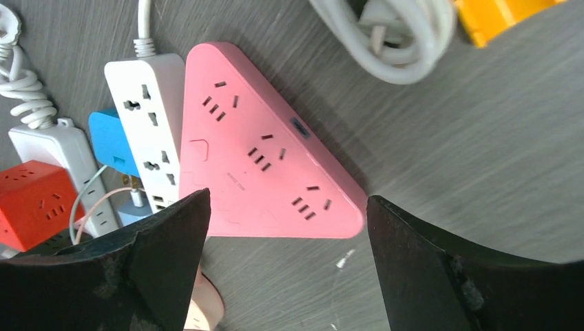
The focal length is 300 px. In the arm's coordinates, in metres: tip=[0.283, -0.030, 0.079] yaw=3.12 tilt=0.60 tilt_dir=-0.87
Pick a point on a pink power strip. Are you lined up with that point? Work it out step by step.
Pink power strip: at (286, 193)
Where the gripper would land if lowered straight down: (313, 171)
Offset right in the picture ≈ -0.016 m
Offset up in the picture ≈ -0.017 m
Picture right, in the arm's axes = (cos(yaw), sin(yaw)) = (cos(3.12), sin(3.12)) = (-1.000, 0.022)
Picture up, in the arm's axes = (-sin(yaw), cos(yaw)) = (-0.022, -1.000)
Move = offset right × picture right + offset up × picture up = -0.016 × (-1.000, 0.022) + (-0.017) × (-0.022, -1.000) = (0.016, 0.017) m
New position = tip + move = (0.283, -0.030) + (0.016, 0.017) = (0.299, -0.013) m
Distance to move = √(0.016² + 0.017²) = 0.023 m
Lined up (within 0.02 m)? 0.023 ≥ 0.02, so no
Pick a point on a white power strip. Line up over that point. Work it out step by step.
White power strip: at (55, 145)
Where the gripper would land if lowered straight down: (313, 171)
Offset right in the picture ≈ -0.263 m
Offset up in the picture ≈ -0.026 m (measured parallel to the ground, though from here the point appears above the landing spot)
Picture right, in the arm's axes = (cos(yaw), sin(yaw)) = (cos(3.12), sin(3.12)) = (-1.000, 0.022)
Picture up, in the arm's axes = (-sin(yaw), cos(yaw)) = (-0.022, -1.000)
Move = offset right × picture right + offset up × picture up = -0.263 × (-1.000, 0.022) + (-0.026) × (-0.022, -1.000) = (0.264, 0.020) m
New position = tip + move = (0.283, -0.030) + (0.264, 0.020) = (0.547, -0.010) m
Distance to move = √(0.264² + 0.020²) = 0.265 m
Lined up before moving (within 0.02 m)? 0.265 ≥ 0.02, so no
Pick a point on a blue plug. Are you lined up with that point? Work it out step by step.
Blue plug: at (112, 151)
Where the gripper would land if lowered straight down: (313, 171)
Offset right in the picture ≈ -0.198 m
Offset up in the picture ≈ -0.025 m (measured parallel to the ground, though from here the point appears above the landing spot)
Picture right, in the arm's axes = (cos(yaw), sin(yaw)) = (cos(3.12), sin(3.12)) = (-1.000, 0.022)
Picture up, in the arm's axes = (-sin(yaw), cos(yaw)) = (-0.022, -1.000)
Move = offset right × picture right + offset up × picture up = -0.198 × (-1.000, 0.022) + (-0.025) × (-0.022, -1.000) = (0.199, 0.021) m
New position = tip + move = (0.283, -0.030) + (0.199, 0.021) = (0.482, -0.009) m
Distance to move = √(0.199² + 0.021²) = 0.200 m
Lined up (within 0.02 m)? 0.200 ≥ 0.02, so no
